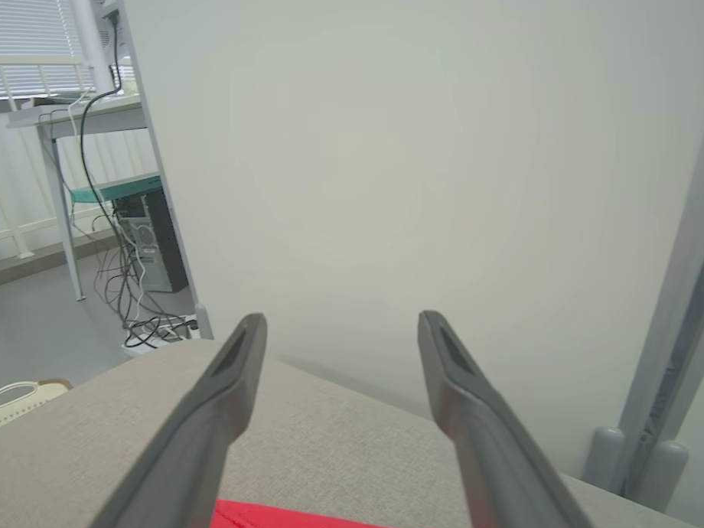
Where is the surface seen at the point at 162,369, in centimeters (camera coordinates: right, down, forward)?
(-27.3, 15.3, 53.4)

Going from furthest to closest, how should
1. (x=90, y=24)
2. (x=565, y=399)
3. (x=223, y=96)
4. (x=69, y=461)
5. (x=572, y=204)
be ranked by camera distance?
(x=90, y=24) → (x=223, y=96) → (x=565, y=399) → (x=572, y=204) → (x=69, y=461)

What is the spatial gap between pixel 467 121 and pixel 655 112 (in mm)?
202

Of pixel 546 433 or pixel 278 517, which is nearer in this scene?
pixel 278 517

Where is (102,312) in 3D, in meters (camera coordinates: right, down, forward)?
(-1.039, 0.204, 1.523)

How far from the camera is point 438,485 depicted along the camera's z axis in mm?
350

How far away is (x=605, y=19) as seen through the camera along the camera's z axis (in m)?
0.40

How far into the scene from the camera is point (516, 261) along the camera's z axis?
21.24 inches

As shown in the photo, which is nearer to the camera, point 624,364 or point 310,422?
point 310,422

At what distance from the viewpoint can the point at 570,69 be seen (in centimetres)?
43.3

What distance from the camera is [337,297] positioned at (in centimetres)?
74.7

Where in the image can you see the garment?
(307, 522)

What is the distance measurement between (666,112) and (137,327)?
158.8 centimetres

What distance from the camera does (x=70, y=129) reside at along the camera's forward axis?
3.396ft

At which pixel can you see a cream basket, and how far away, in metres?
(10,402), 0.852 metres

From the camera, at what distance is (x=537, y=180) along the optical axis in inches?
19.31

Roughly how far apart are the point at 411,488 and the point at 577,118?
0.44m

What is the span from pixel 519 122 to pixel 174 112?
707mm

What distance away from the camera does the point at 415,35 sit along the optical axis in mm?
505
